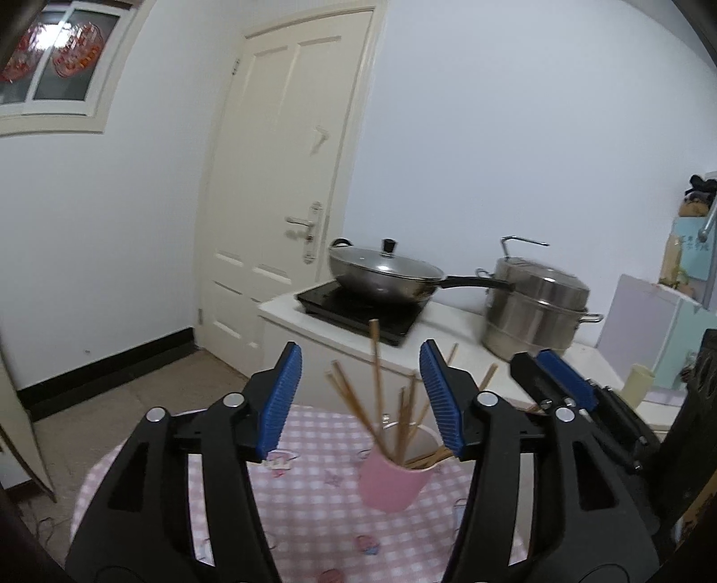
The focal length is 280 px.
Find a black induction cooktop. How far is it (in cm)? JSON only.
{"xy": [359, 310], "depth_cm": 64.3}
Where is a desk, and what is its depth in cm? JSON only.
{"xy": [314, 485], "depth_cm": 28.2}
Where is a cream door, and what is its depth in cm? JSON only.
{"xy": [278, 180], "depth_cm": 113.6}
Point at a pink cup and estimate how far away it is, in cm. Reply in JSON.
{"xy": [393, 482], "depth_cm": 23.6}
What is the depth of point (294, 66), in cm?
101.8
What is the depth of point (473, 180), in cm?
84.0
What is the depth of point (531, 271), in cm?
53.5
